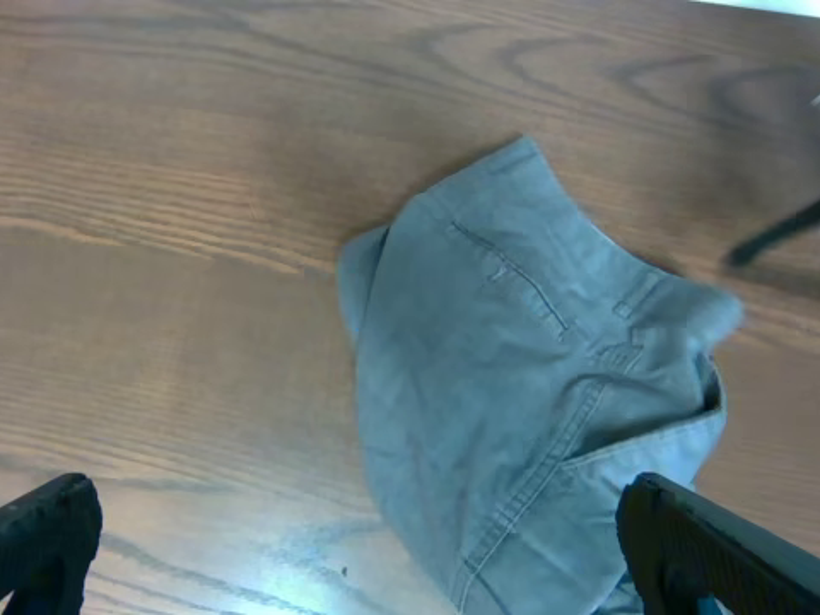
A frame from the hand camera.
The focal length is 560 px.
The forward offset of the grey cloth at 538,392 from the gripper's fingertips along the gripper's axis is 27.5 centimetres.
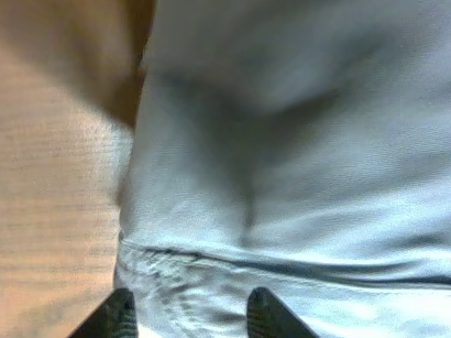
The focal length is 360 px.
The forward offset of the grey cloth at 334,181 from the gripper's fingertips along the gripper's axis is 4.3 centimetres.
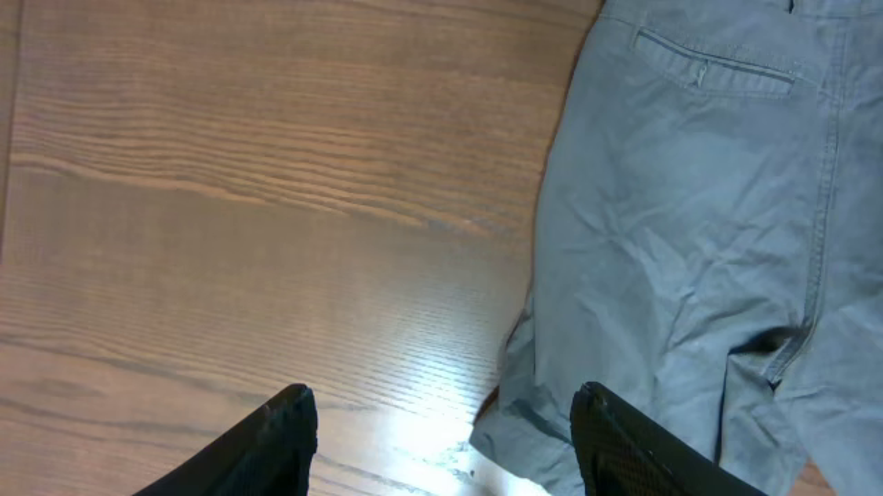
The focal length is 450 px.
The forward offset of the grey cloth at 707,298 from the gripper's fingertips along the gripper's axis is 26.3 centimetres.
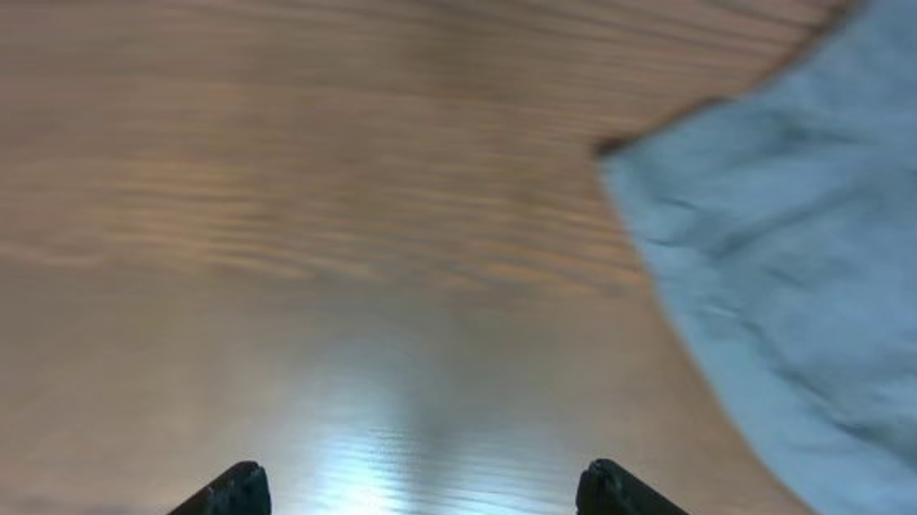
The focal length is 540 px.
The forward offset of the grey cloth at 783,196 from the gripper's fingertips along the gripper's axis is 33.4 centimetres.
